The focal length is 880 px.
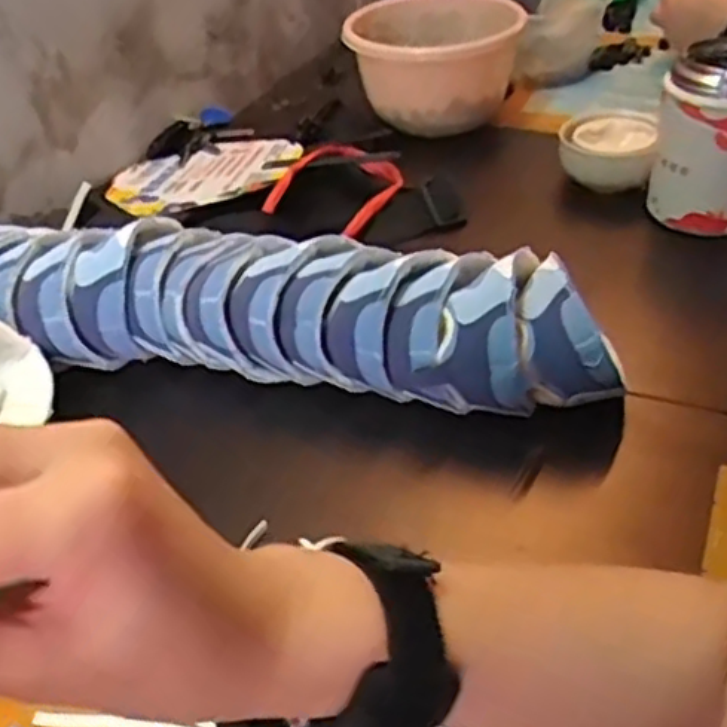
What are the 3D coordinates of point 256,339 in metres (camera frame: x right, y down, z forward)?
(-0.070, -0.015, 0.577)

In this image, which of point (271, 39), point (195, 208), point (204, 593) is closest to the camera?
point (204, 593)

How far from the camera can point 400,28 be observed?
994 millimetres

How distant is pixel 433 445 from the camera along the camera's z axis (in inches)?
22.88

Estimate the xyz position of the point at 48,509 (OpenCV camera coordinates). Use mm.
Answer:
(-68, 32, 192)

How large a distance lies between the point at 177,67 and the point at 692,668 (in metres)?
0.78

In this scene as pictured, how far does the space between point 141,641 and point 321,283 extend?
0.38 metres

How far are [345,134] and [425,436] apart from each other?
42.0 cm

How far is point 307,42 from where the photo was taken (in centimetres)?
113.8

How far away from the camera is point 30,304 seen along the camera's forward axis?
0.60m

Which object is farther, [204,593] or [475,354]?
[475,354]

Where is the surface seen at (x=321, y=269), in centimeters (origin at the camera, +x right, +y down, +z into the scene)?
(-2.7, -6.2, 58.4)

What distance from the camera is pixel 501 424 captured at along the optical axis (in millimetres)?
569

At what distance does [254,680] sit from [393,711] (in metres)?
0.05

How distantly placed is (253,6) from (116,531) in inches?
36.61

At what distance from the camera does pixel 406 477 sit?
58.3 cm

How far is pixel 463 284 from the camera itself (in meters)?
0.56

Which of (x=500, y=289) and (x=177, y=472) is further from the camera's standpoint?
(x=177, y=472)

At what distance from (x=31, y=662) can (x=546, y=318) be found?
15.18 inches

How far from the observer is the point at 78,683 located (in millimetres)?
206

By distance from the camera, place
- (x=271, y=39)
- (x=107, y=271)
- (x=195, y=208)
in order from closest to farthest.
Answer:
(x=107, y=271) < (x=195, y=208) < (x=271, y=39)

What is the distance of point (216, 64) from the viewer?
3.189 ft

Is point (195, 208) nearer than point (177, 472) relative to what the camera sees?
No
